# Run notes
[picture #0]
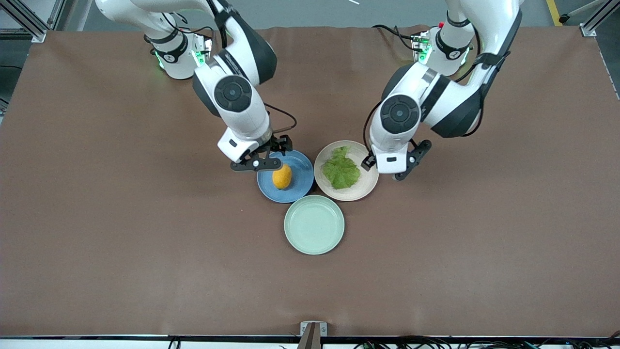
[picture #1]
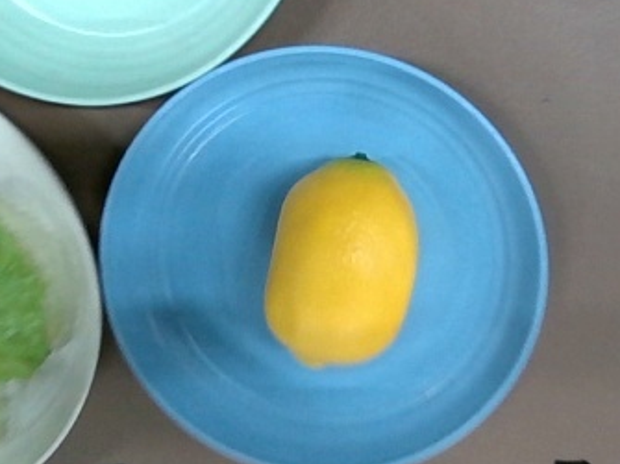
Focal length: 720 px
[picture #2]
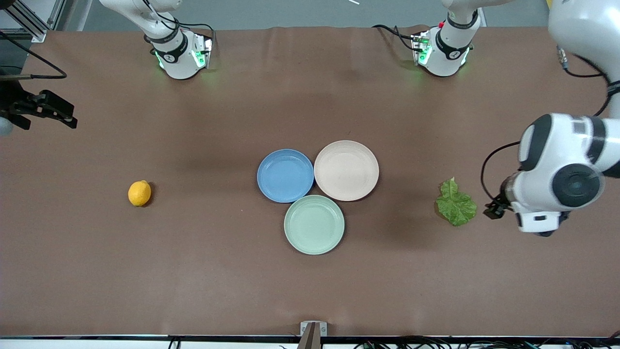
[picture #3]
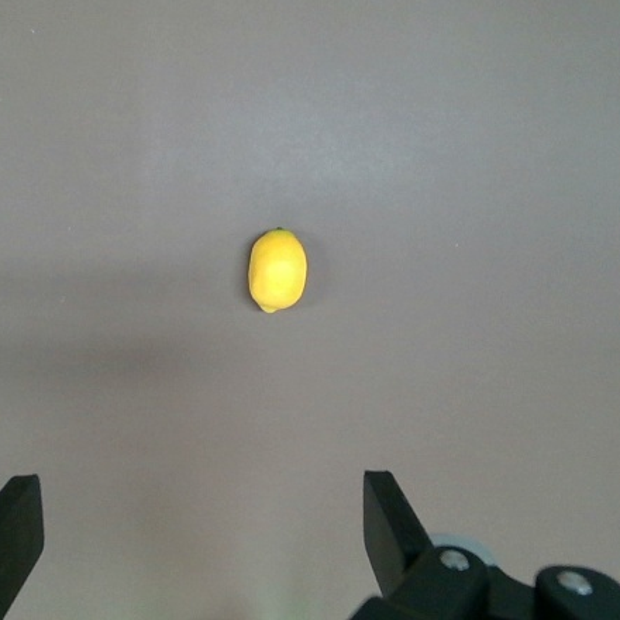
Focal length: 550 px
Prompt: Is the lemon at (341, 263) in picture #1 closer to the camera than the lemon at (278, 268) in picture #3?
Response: Yep

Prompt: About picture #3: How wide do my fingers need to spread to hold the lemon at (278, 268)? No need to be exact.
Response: 6 centimeters

